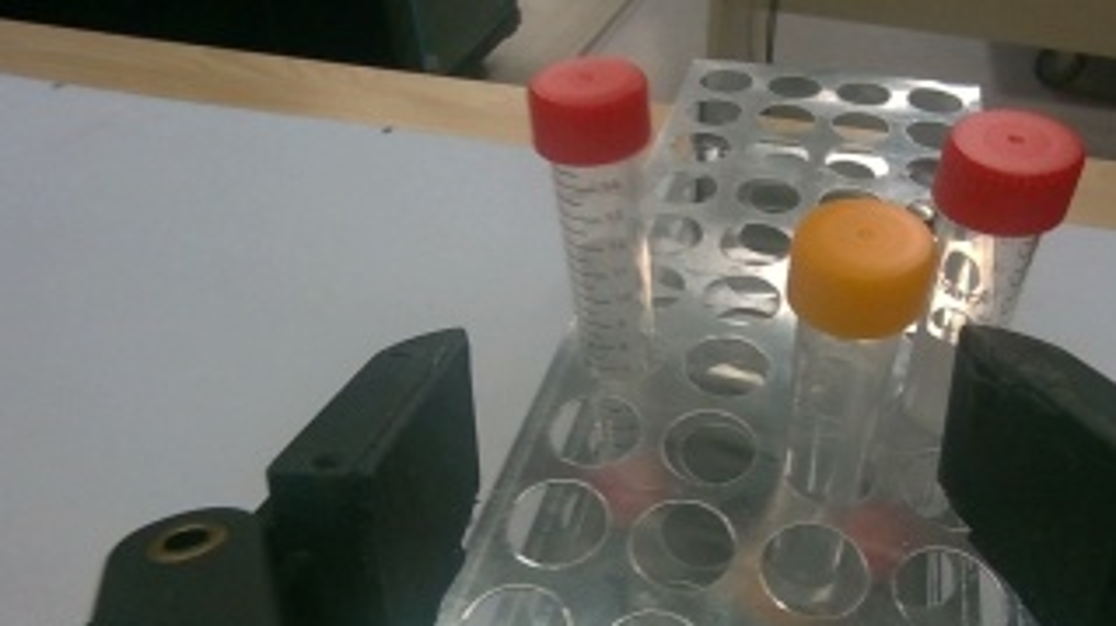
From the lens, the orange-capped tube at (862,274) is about 10.4cm away.
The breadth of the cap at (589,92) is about 2.0cm.
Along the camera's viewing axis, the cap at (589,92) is 12.6cm out.
